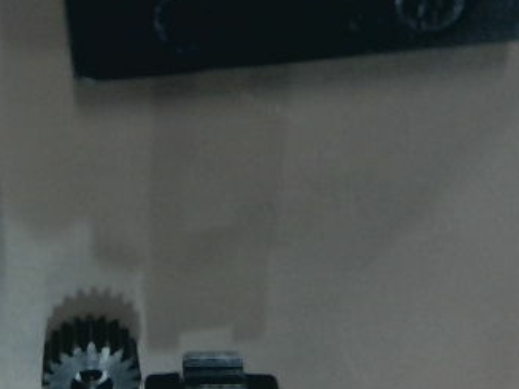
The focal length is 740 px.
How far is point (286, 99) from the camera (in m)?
0.150
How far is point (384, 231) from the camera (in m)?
0.164
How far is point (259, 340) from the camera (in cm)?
17.1
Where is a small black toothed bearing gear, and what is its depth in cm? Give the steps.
Position in the image: (91, 353)
Edge pixels: (43, 369), (138, 369)
Size in the image = 138 − 43 = 95 px
True size ≈ 2.0 cm
Depth = focal length × true size ÷ size in the image = 740 × 2.0 ÷ 95 = 15.6 cm
